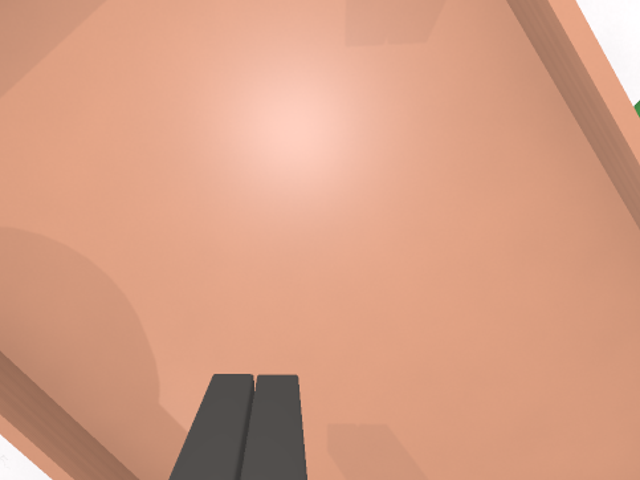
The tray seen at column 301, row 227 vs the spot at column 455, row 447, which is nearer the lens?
the tray seen at column 301, row 227
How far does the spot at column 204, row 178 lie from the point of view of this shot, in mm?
about 143 mm
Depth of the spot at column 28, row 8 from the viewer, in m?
about 0.127 m
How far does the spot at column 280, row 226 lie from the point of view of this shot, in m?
about 0.149 m
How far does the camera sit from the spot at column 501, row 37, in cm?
about 13.8 cm
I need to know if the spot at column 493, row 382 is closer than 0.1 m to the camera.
no
